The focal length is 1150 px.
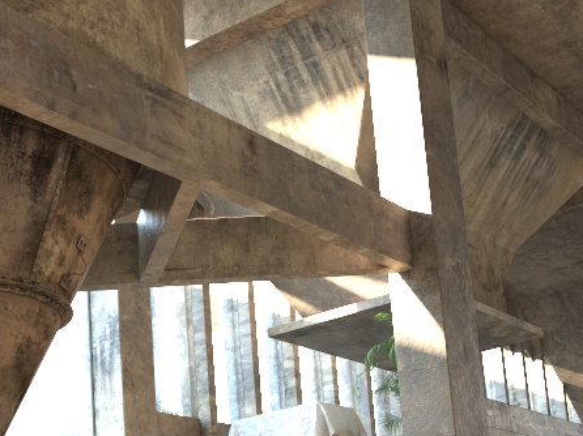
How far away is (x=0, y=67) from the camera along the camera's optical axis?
823 centimetres

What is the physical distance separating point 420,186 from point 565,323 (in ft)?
42.1

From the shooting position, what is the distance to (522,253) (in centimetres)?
2134

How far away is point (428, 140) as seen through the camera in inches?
492

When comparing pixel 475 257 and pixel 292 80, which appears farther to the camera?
pixel 475 257

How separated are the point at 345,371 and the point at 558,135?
45.1 metres

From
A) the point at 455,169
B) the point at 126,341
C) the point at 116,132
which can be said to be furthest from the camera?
the point at 126,341

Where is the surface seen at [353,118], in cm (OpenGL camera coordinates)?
(78, 122, -1467)

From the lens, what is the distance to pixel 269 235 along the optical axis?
12.2 m

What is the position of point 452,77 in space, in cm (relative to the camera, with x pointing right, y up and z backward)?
(213, 182, -1545)

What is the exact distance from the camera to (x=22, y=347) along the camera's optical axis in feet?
31.2

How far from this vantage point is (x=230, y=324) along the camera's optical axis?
5609 centimetres

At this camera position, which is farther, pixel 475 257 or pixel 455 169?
pixel 475 257

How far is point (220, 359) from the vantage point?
35.9 metres

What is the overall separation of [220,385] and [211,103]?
21.2 meters

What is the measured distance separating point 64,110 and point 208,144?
5.07 feet

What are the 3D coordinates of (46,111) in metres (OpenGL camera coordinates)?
(-1.69, 0.71, -8.48)

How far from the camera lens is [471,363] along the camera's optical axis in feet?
39.1

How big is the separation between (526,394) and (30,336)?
1558 centimetres

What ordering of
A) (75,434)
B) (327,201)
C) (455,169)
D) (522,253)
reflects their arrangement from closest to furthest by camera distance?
(327,201) → (455,169) → (522,253) → (75,434)

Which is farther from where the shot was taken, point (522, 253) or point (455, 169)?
point (522, 253)

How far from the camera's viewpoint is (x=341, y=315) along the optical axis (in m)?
15.2

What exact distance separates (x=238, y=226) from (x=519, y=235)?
7253 millimetres
